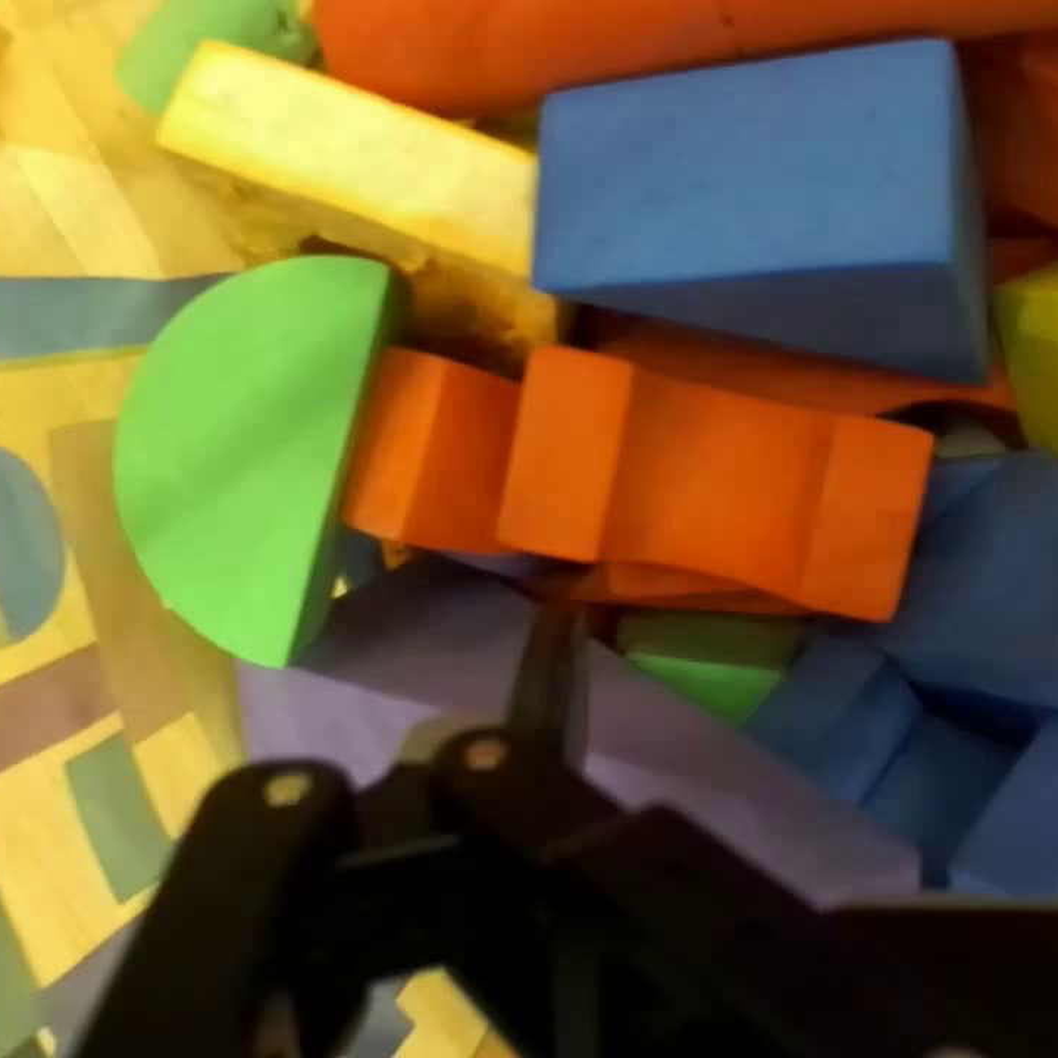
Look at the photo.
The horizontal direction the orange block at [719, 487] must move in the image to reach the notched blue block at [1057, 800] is right.
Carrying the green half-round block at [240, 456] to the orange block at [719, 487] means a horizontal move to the right in the frame.
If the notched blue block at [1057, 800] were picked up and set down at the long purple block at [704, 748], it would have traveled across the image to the left.
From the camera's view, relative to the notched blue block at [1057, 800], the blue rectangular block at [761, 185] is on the left.
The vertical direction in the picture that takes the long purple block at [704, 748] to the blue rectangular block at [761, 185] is up.
